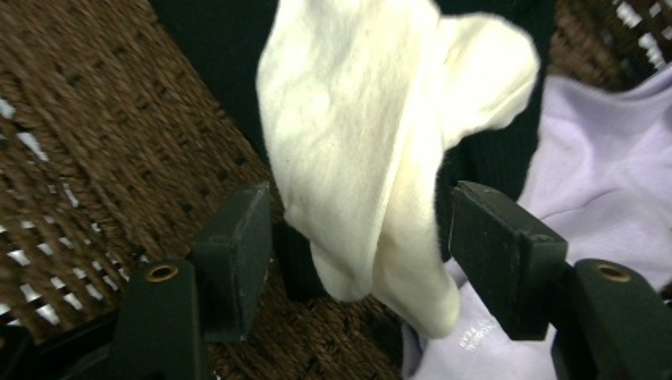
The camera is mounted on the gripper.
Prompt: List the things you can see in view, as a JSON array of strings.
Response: ["cream fabric item, like a sock", "lavender fabric item", "black fabric item", "brown woven basket", "two dark gripper fingers"]

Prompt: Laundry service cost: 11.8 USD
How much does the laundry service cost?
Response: 11.8 USD

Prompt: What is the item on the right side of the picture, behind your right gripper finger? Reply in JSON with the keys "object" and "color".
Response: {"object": "piece of soft fabric, possibly a sock or garment", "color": "pale lavender"}

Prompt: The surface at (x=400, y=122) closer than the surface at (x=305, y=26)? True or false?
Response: True.

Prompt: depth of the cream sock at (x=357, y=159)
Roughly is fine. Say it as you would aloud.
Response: Ten centimetres.

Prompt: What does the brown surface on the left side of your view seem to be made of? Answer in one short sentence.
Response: It seems to be made of woven wicker or a similar woven strand material.

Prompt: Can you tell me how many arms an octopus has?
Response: Eight arms

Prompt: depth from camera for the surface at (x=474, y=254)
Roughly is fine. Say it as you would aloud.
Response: Nine centimetres.

